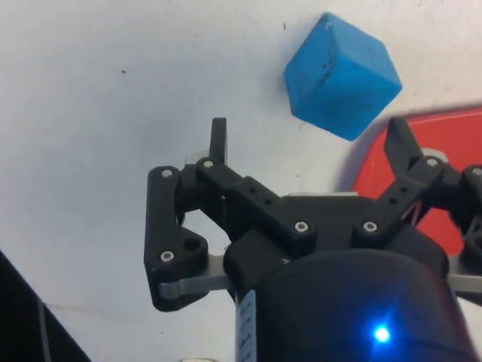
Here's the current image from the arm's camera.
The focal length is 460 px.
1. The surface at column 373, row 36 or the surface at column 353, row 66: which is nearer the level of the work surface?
surface at column 373, row 36
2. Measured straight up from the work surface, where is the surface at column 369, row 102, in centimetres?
5.3
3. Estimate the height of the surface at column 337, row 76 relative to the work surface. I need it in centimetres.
5.3
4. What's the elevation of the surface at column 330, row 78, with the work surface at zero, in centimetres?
5.3
